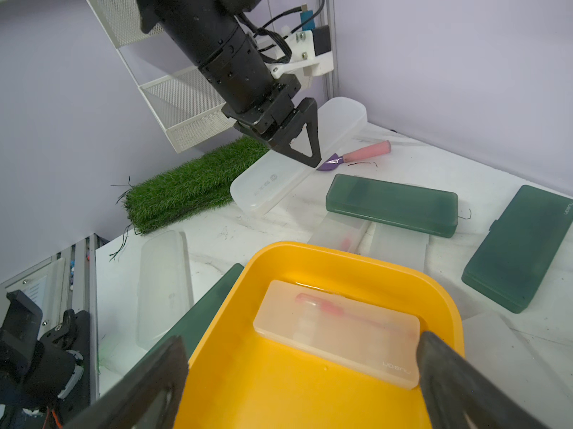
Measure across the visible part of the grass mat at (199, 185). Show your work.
Real span ≈ 10.7 cm
Edges: (188, 161), (209, 208)
Apparent span = √((209 − 188)² + (208 − 161)²) = 51 px
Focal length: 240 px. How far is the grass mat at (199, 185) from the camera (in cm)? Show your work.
Depth = focal length × real span ÷ apparent span = 240 × 10.7 ÷ 51 = 50.4 cm
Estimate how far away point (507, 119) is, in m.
0.428
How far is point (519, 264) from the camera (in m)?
0.301
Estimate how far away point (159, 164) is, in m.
0.571
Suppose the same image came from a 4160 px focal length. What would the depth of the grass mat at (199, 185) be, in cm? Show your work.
Depth = focal length × real span ÷ apparent span = 4160 × 10.7 ÷ 51 = 872.8 cm
